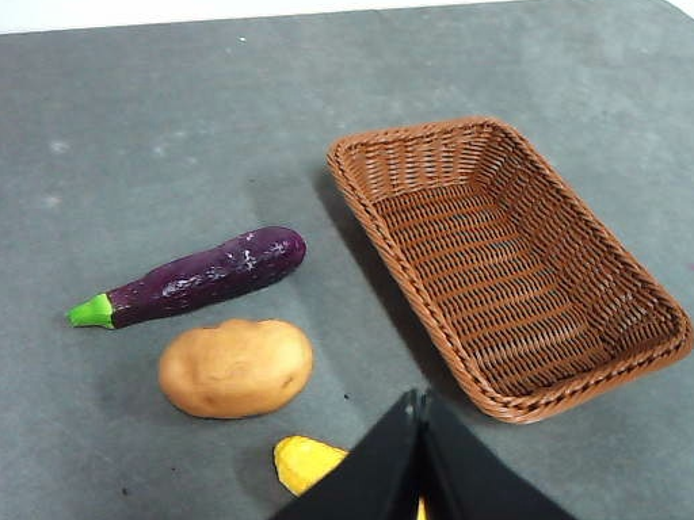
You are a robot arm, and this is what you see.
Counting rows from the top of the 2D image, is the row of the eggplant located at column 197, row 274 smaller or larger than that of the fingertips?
smaller
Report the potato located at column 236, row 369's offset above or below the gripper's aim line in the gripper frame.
10.5 centimeters down
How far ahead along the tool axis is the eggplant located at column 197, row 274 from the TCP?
~30.0 centimeters
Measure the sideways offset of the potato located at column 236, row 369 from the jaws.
11.0 centimeters left
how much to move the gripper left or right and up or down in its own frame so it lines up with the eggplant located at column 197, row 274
15.8 centimeters left / 7.5 centimeters down
